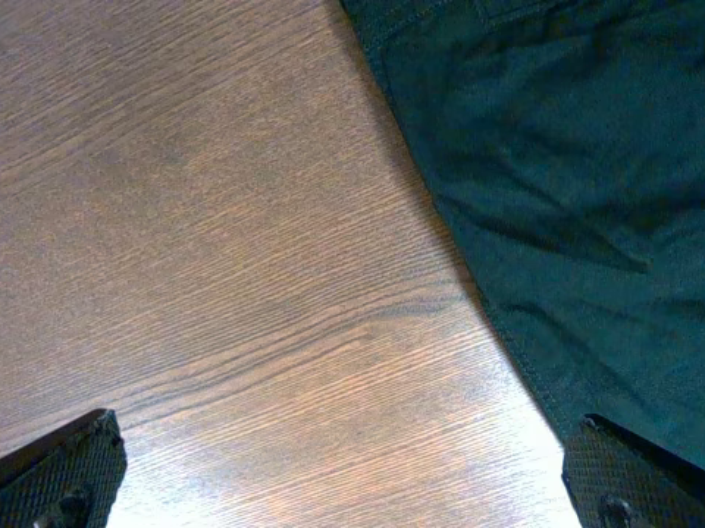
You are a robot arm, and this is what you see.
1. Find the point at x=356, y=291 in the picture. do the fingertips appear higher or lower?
The fingertips are lower in the picture.
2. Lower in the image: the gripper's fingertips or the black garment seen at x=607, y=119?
The gripper's fingertips are lower in the image.
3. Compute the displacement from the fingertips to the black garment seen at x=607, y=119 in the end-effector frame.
13.6cm to the right, 3.7cm up and 18.4cm forward in the hand's frame.
